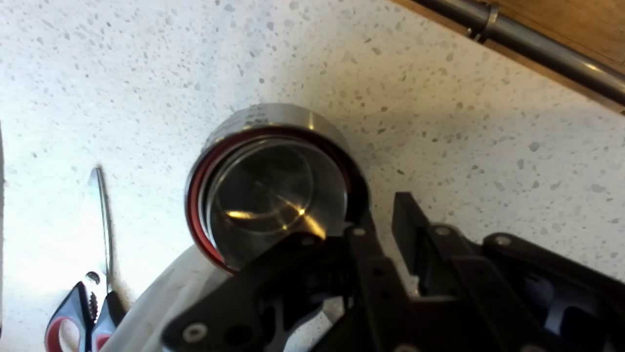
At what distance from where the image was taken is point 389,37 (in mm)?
174

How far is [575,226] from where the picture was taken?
18.6cm

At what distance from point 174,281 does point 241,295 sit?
106mm

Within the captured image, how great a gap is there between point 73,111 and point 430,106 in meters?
0.218

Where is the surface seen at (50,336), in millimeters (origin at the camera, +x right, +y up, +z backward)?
(-225, -135, -304)

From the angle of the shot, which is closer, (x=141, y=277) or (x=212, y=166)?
(x=212, y=166)

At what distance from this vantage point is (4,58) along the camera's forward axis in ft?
0.740

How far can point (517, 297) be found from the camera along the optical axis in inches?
3.50

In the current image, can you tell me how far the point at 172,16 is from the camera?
0.193 meters

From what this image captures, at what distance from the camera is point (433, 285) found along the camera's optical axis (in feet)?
0.408

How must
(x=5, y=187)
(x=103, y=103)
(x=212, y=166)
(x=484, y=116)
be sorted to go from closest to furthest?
(x=212, y=166) < (x=484, y=116) < (x=103, y=103) < (x=5, y=187)

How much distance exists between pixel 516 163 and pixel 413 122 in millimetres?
56

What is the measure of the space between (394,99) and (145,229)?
191 mm

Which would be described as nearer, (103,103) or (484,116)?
(484,116)

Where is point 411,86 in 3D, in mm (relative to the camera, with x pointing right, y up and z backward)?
(48, 46, -180)

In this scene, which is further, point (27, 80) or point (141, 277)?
point (141, 277)

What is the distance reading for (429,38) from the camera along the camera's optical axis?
171mm

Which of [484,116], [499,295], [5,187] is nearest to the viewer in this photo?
[499,295]

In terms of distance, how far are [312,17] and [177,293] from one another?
0.152 m

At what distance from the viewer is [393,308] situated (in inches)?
3.26

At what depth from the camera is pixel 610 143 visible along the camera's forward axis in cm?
16.9

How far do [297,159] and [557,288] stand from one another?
0.341ft

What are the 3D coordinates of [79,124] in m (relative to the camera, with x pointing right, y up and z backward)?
(-0.153, 0.034, -0.232)
